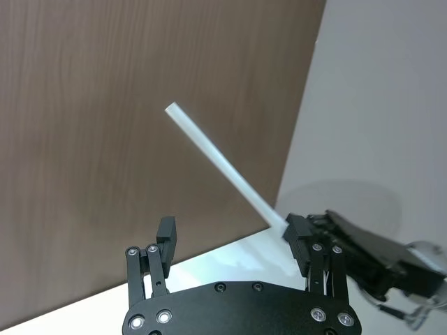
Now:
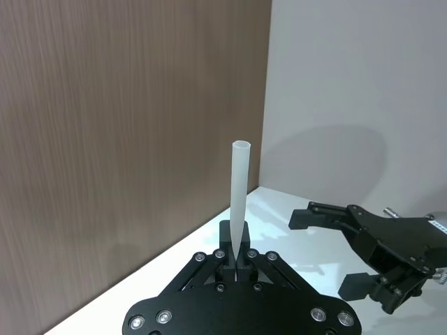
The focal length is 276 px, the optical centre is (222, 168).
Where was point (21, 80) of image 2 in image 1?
[97, 80]
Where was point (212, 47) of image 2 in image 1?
[253, 87]
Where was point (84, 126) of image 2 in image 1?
[133, 129]
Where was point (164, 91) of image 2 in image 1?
[205, 115]
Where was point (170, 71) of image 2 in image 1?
[213, 100]
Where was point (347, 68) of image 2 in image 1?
[372, 129]
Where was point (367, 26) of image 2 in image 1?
[395, 95]
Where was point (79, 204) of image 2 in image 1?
[110, 197]
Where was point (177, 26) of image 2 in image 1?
[228, 64]
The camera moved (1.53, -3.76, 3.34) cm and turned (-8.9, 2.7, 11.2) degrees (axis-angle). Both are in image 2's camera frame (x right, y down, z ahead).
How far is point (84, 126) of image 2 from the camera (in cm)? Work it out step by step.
In image 1: (133, 129)
Lens distortion: small
Corrected for the turn = (133, 129) rotated by (8.9, -2.7, -11.2) degrees = (105, 104)
Shift in y = 104 − 126 = -22 px
Pixels from centre = 104 − 168 = -64 px
Depth = (focal length × move down − pixels from centre × move ahead) / shift = (276 × (-3.76) − (-64) × 3.34) / (-22) = (-1037.76 − (-213.76)) / (-22) = -824 / (-22) = 37.5 cm
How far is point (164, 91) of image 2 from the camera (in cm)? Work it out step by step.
In image 1: (205, 115)
Lens distortion: small
Corrected for the turn = (205, 115) rotated by (8.9, -2.7, -11.2) degrees = (176, 75)
Shift in y = 75 − 91 = -16 px
Pixels from centre = 75 − 168 = -93 px
Depth = (focal length × move down − pixels from centre × move ahead) / shift = (276 × (-3.76) − (-93) × 3.34) / (-16) = (-1037.76 − (-310.62)) / (-16) = -727.14 / (-16) = 45.4 cm
